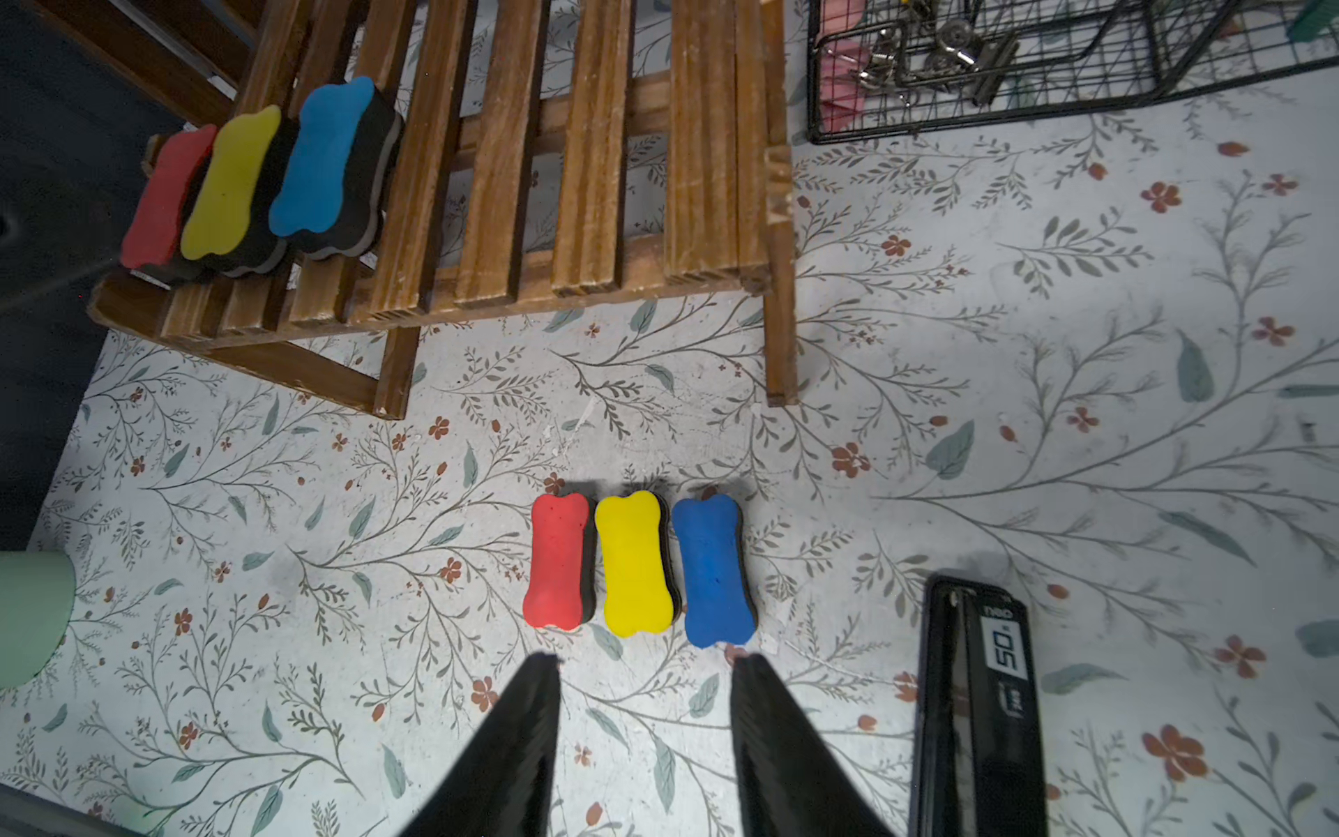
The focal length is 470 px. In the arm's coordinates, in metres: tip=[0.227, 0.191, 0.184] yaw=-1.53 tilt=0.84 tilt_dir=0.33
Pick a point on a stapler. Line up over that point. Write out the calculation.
Stapler: at (978, 711)
Going straight down, the gripper lands at: (744, 622)
Offset right in the image ~ 0.091 m
Offset up in the image ~ -0.027 m
Image right, in the arm's axes = (cos(yaw), sin(yaw)) = (cos(-1.53), sin(-1.53)) = (0.041, -0.999)
Image up, in the arm's axes = (-sin(yaw), cos(yaw)) = (0.999, 0.041)
Move = offset right * image right + offset up * image up = 0.091 * (0.041, -0.999) + (-0.027) * (0.999, 0.041) = (-0.023, -0.092) m
Target = tip + move = (0.227, 0.191) + (-0.023, -0.092) = (0.204, 0.099) m
Distance to move = sqrt((-0.023)**2 + (-0.092)**2) = 0.095 m
Lined up before moving (within 0.02 m)? 0.095 >= 0.02, so no
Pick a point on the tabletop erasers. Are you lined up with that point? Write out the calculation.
Tabletop erasers: at (638, 563)
Going straight down, the gripper lands at: (744, 622)
Offset right in the image ~ -0.057 m
Offset up in the image ~ 0.026 m
Image right, in the arm's axes = (cos(yaw), sin(yaw)) = (cos(-1.53), sin(-1.53)) = (0.041, -0.999)
Image up, in the arm's axes = (-sin(yaw), cos(yaw)) = (0.999, 0.041)
Move = offset right * image right + offset up * image up = -0.057 * (0.041, -0.999) + 0.026 * (0.999, 0.041) = (0.024, 0.058) m
Target = tip + move = (0.227, 0.191) + (0.024, 0.058) = (0.251, 0.249) m
Distance to move = sqrt(0.024**2 + 0.058**2) = 0.063 m
Lined up (within 0.02 m)? 0.063 >= 0.02, so no
